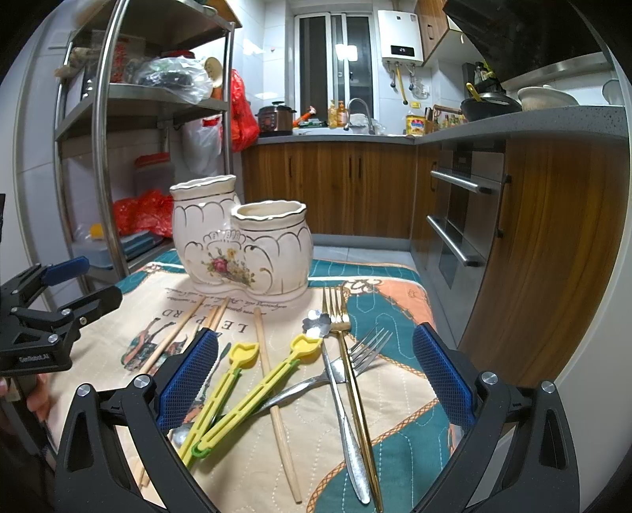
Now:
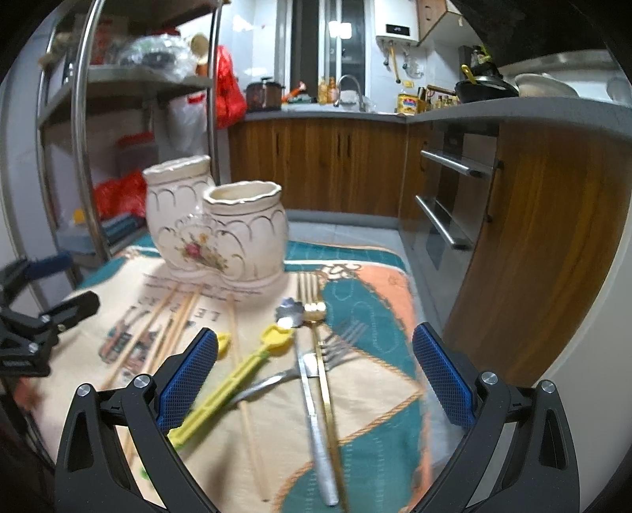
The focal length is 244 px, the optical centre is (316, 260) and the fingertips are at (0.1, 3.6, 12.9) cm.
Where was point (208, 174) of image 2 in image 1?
[234, 192]
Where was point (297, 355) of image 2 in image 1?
[326, 362]
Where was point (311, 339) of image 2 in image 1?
[339, 348]
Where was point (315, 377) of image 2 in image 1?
[344, 383]
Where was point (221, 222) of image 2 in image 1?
[249, 237]
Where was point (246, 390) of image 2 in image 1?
[277, 396]
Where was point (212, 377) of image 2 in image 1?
[242, 384]
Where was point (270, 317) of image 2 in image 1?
[298, 328]
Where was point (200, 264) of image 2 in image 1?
[225, 279]
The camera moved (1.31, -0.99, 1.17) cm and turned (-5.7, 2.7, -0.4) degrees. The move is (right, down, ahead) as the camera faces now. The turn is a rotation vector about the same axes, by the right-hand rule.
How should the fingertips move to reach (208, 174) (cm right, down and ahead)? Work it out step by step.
Same point in image 1: (234, 192)
Lens distortion: too large to triangulate
Estimated depth ≈ 24.0 cm
Right of the camera ≈ -12.1 cm
Down from the camera ≈ -9.6 cm
From the fingertips = (right, down, depth) − fingertips = (-12.1, -9.6, 24.0) − (0.1, 3.6, 12.9) = (-12.2, -13.2, 11.1) cm
Between the fingers? no
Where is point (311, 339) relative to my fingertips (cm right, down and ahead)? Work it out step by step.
Same point in image 1: (339, 348)
Lens distortion: too large to triangulate
Estimated depth ≈ 19.4 cm
Right of the camera ≈ -0.4 cm
Down from the camera ≈ 6.5 cm
From the fingertips = (right, down, depth) − fingertips = (-0.4, 6.5, 19.4) − (0.1, 3.6, 12.9) = (-0.5, 2.9, 6.5) cm
Between the fingers? no
